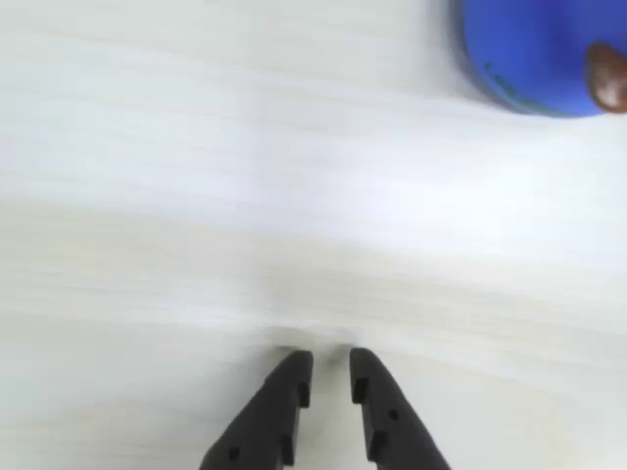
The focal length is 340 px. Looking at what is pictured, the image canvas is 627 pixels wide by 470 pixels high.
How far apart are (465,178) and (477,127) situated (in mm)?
20

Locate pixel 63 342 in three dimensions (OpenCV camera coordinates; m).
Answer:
(-0.086, 0.033, 0.131)

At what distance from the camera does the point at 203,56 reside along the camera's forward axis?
0.417 feet

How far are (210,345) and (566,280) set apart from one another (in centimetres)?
14.2

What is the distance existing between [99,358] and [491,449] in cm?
16.1

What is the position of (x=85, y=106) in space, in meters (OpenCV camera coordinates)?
(-0.075, -0.057, 0.128)

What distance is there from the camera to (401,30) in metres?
0.129

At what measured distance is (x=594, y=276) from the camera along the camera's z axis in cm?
13.4

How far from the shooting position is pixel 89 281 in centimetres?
13.1

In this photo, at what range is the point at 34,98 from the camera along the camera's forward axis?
12.7 centimetres

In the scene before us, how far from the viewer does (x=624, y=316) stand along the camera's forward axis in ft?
0.442

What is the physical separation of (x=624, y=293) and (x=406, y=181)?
0.327 ft

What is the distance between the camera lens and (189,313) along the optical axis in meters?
0.132

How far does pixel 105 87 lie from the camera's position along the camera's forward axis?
12.7 centimetres

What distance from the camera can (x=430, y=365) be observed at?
136 millimetres

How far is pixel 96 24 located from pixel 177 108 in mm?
43

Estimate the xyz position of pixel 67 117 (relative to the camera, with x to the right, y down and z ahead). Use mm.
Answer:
(-82, -52, 128)
